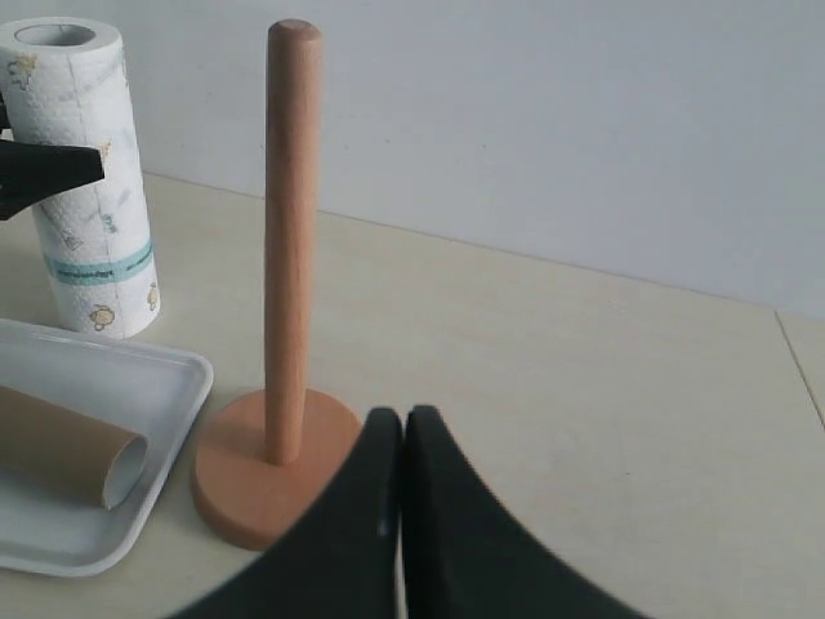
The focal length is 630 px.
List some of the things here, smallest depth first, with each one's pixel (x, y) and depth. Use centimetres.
- brown cardboard tube: [90, 461], 40.7 cm
- wooden paper towel holder: [266, 457], 44.8 cm
- white tray: [159, 393], 51.0 cm

